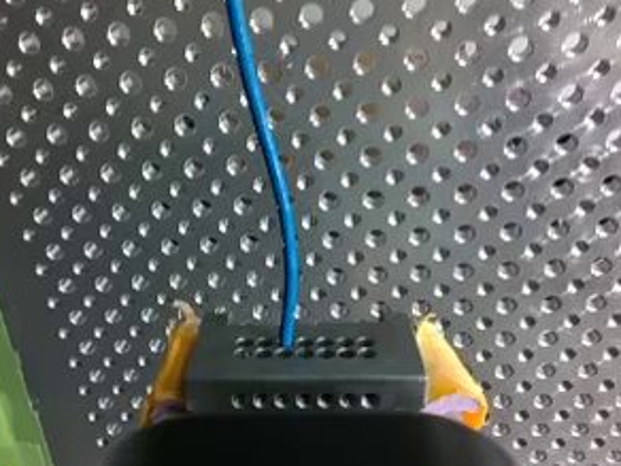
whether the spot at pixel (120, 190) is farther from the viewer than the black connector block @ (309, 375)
Yes
